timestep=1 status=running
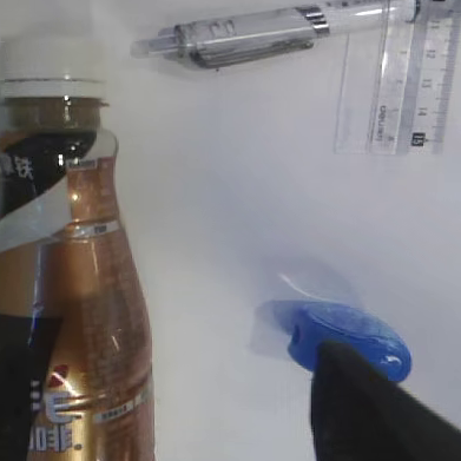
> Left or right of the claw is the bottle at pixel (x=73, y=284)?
Left
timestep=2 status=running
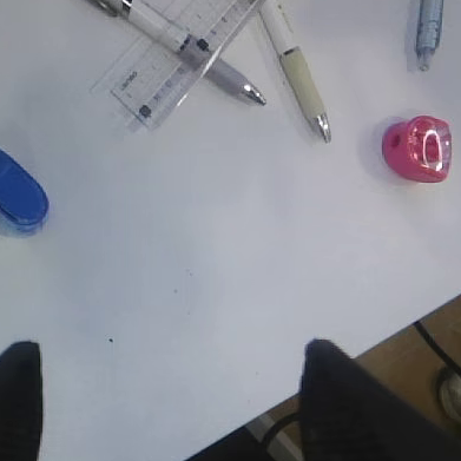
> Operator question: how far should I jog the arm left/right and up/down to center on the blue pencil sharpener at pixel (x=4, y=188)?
2.6 in to the left and 0.3 in up
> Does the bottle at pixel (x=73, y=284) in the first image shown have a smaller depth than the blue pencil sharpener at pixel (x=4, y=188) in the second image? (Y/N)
Y
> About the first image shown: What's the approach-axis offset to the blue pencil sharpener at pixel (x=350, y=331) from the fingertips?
3.0 in
